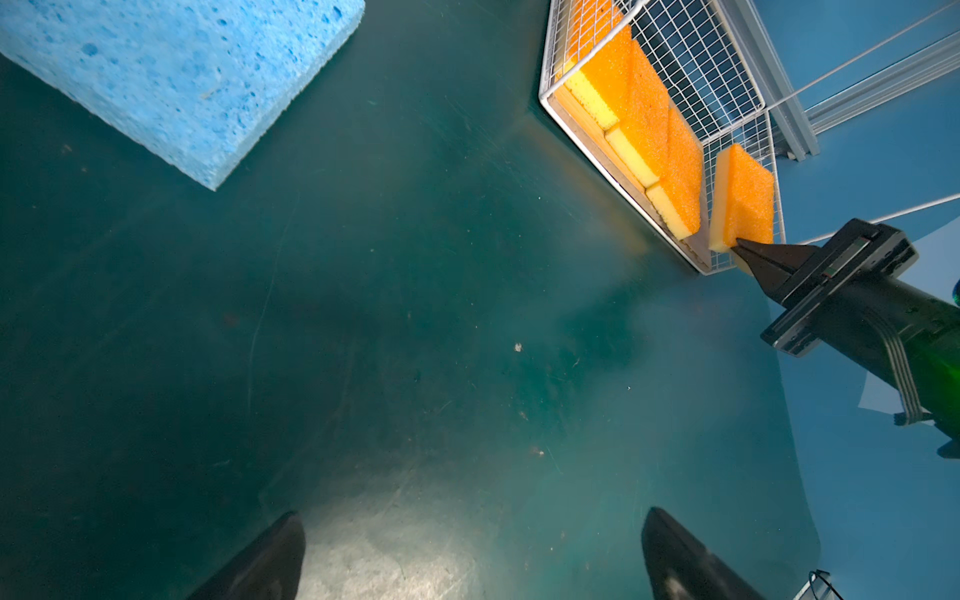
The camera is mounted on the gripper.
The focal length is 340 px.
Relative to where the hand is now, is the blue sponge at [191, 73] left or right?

Left

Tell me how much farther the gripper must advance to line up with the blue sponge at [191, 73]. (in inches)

3.2 in

